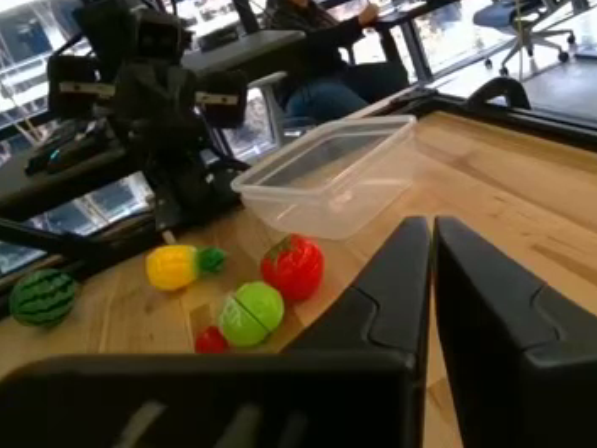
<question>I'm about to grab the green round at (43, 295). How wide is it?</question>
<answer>The estimated width of the green round at (43, 295) is 0.065 m.</answer>
